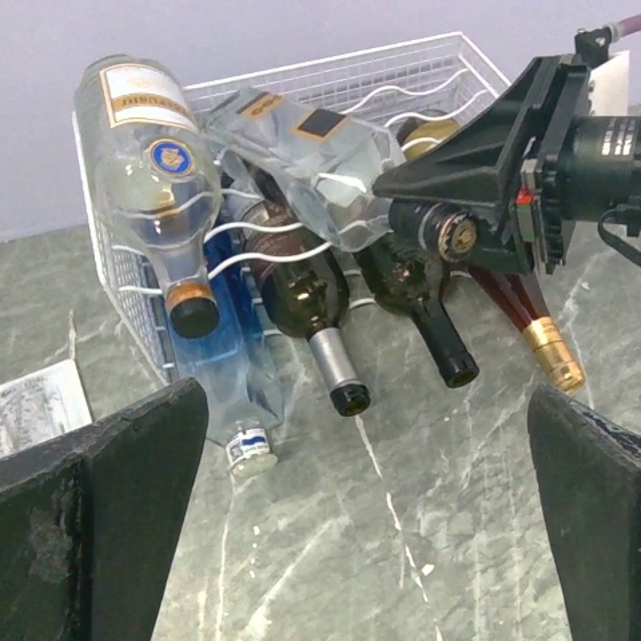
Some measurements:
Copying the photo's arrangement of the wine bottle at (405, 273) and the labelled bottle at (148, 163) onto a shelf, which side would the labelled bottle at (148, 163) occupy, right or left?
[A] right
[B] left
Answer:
B
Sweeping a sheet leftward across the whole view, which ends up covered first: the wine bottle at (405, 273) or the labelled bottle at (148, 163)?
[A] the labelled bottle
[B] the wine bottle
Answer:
B
